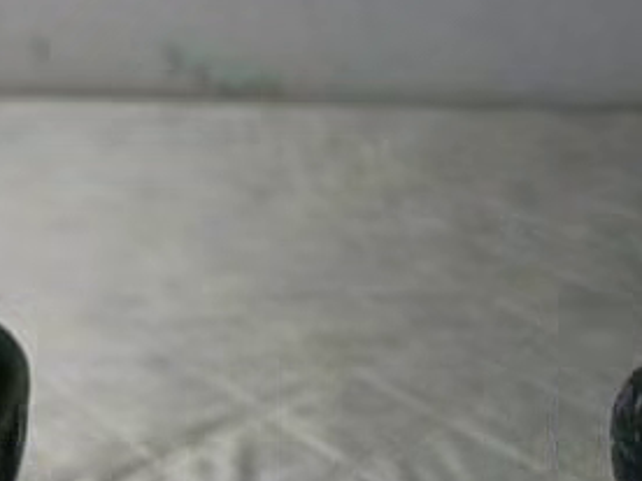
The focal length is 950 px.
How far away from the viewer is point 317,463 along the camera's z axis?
0.656 metres

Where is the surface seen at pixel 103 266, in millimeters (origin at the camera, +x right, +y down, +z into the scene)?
(-209, 25, 902)

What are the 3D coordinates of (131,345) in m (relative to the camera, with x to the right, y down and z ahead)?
(-0.158, 0.088, 0.780)

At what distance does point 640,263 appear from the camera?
96.1 cm

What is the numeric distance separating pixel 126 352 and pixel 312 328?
0.526ft

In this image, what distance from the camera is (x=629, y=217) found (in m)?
1.057

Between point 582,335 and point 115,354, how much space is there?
0.402 meters

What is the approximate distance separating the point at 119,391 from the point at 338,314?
21.6cm

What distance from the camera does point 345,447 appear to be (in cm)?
67.4

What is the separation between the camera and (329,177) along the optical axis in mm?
1115

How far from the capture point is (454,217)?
103.6 centimetres

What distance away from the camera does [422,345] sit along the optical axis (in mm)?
803

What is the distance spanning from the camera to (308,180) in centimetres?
111.2

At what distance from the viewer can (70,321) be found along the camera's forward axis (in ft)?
2.657

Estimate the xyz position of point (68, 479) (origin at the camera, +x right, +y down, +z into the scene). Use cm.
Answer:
(-17.2, 16.4, 62.7)
